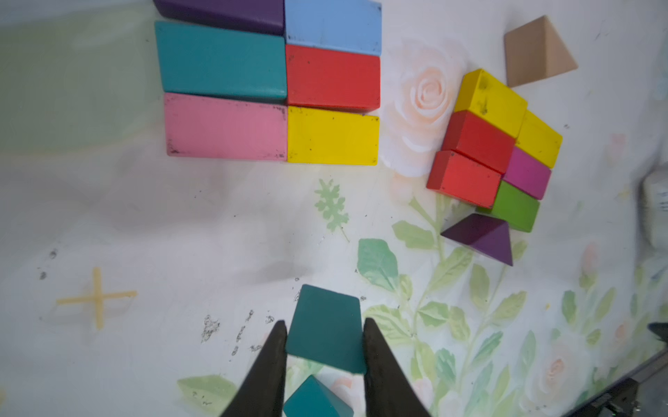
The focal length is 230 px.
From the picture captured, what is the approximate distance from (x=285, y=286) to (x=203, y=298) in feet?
0.165

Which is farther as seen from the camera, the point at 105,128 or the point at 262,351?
the point at 105,128

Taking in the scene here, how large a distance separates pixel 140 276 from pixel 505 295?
1.038ft

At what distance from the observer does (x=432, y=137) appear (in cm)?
18.6

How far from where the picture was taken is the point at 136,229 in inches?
4.99

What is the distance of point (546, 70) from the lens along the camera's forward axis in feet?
0.599

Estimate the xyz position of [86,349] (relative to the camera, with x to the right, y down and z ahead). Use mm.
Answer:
(-129, 75, 126)

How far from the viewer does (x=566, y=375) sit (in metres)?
0.310

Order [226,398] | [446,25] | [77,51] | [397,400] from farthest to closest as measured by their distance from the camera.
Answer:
[446,25] > [226,398] > [77,51] > [397,400]

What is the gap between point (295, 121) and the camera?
13.4 centimetres

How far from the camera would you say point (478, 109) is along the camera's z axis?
0.592ft

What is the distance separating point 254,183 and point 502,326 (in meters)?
0.289

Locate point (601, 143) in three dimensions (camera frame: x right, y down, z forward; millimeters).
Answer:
(318, -63, 270)

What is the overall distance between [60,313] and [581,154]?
0.454m

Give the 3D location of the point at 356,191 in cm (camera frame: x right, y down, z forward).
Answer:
(2.1, -0.7, 16.9)

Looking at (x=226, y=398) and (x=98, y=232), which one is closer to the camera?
(x=98, y=232)

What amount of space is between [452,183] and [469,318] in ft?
0.447

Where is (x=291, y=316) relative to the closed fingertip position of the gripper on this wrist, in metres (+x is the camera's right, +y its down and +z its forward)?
(-0.025, 0.025, 0.069)

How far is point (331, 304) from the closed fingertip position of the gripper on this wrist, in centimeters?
1.6

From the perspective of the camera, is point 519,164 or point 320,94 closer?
point 320,94

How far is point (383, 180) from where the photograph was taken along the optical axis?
176mm

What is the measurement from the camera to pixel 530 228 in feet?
0.725

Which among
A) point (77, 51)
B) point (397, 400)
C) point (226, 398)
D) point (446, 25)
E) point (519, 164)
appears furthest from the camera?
point (519, 164)

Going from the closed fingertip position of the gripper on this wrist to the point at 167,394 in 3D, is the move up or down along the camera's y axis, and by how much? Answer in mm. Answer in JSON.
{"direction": "down", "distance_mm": 60}

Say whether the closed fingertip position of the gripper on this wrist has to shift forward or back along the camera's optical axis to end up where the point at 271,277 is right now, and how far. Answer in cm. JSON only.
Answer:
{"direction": "forward", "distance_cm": 6.0}

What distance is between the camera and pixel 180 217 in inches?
5.24

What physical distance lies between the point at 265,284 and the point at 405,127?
146 mm
